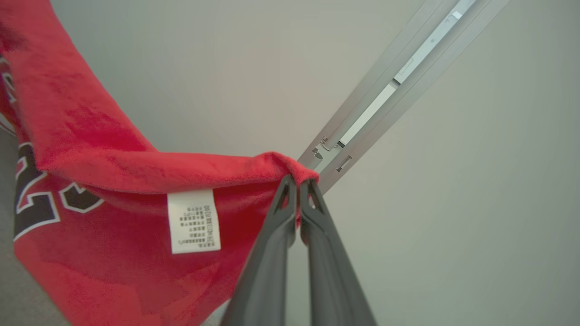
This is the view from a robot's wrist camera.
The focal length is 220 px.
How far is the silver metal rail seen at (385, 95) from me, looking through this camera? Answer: 34.8 centimetres or so.
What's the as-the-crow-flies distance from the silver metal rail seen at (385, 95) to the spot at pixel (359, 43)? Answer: About 8.9 centimetres apart.
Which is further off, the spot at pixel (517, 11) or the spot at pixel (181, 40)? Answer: The spot at pixel (181, 40) is more distant.
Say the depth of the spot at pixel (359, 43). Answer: Depth: 33.6 centimetres.
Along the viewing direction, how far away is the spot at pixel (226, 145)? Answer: That's 44.2 centimetres.
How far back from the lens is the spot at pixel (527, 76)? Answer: About 31.1 centimetres from the camera.
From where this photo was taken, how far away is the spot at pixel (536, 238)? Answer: Roughly 33.6 centimetres from the viewpoint.
